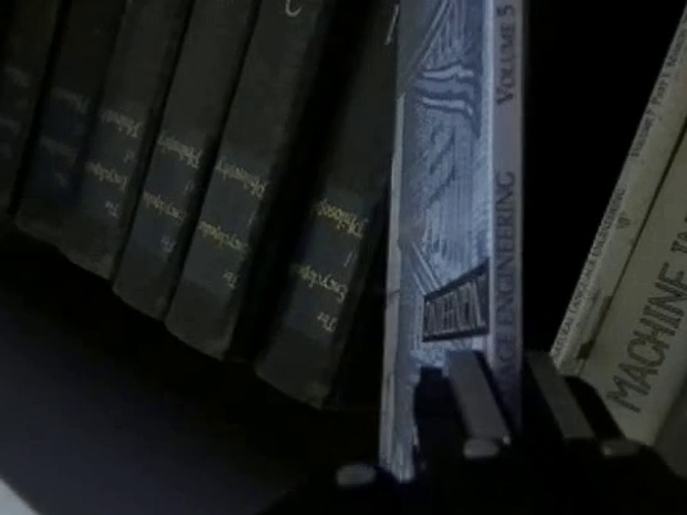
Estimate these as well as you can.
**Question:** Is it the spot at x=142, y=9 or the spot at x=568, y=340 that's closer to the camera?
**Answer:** spot at x=568, y=340

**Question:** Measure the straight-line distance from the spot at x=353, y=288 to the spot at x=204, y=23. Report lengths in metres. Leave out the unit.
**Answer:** 0.146

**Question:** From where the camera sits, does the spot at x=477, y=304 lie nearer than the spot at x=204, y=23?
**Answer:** Yep

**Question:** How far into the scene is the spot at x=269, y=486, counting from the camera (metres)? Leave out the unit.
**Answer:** 0.442

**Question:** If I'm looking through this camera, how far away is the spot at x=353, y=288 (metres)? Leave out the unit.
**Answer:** 0.357

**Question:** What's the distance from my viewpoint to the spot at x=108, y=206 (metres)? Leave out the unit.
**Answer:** 0.445

